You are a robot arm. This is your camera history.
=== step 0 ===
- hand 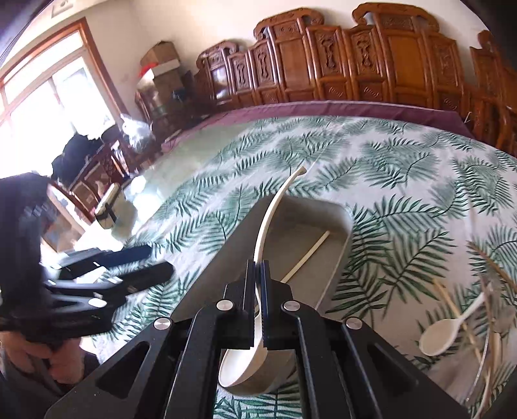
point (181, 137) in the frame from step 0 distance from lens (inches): 52.0
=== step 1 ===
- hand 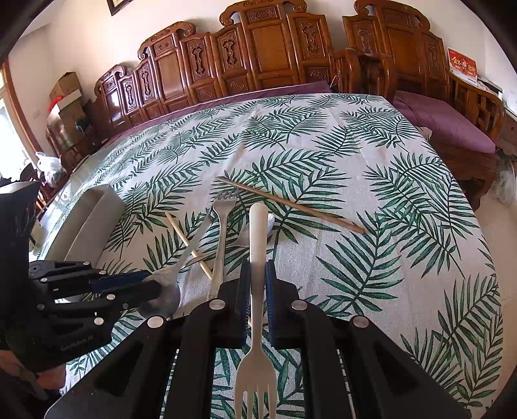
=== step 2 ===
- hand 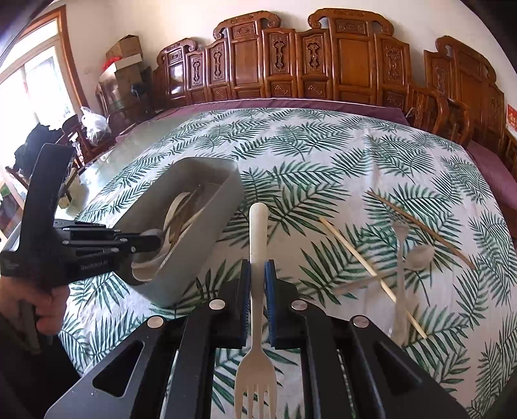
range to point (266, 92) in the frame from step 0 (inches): 48.2
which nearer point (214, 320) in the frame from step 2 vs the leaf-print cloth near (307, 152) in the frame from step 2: point (214, 320) in the frame from step 2
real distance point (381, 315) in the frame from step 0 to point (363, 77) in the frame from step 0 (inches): 46.5
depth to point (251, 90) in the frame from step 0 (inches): 50.6
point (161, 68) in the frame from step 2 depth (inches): 52.2
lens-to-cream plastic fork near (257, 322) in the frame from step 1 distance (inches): 4.5
